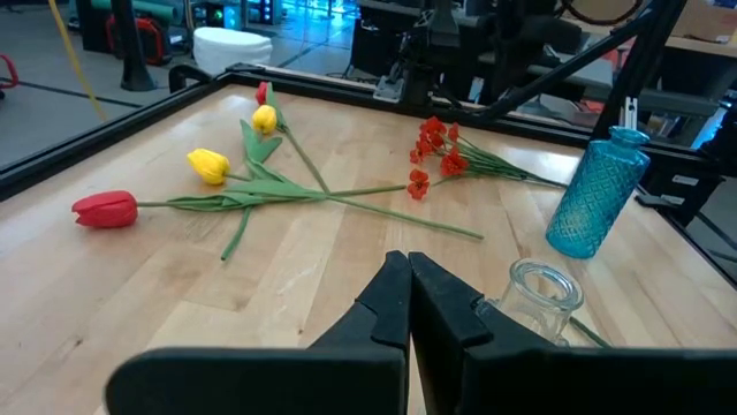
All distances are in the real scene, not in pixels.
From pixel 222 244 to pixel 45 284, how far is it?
0.12 m

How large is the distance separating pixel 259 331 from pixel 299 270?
0.229 ft

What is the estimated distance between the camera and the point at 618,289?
360mm

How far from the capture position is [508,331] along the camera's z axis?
0.06m

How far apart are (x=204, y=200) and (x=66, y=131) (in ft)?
8.65

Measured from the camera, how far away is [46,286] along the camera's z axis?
0.871ft

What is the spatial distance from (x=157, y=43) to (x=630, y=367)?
14.239 feet

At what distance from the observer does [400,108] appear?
720mm

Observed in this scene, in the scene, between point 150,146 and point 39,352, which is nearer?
point 39,352

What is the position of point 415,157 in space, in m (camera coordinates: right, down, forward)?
(0.065, -0.080, 0.552)

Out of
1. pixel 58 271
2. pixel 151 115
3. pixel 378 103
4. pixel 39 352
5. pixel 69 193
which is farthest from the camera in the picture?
pixel 378 103

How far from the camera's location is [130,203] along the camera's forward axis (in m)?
0.32

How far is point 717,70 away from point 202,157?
275.2 cm

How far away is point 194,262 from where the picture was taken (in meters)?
0.31

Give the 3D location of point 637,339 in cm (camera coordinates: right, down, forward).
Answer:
(22.3, 10.7, 30.9)

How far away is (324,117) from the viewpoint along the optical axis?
64.8 cm

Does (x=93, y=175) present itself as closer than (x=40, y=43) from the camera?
Yes

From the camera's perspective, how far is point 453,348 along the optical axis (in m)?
0.06

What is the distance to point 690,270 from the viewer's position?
40.8cm

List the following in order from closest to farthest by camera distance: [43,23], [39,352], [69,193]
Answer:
[39,352], [69,193], [43,23]

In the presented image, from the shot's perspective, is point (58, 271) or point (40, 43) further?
point (40, 43)

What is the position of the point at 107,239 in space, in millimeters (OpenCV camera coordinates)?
(-225, 24, 315)

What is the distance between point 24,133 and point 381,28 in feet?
7.59
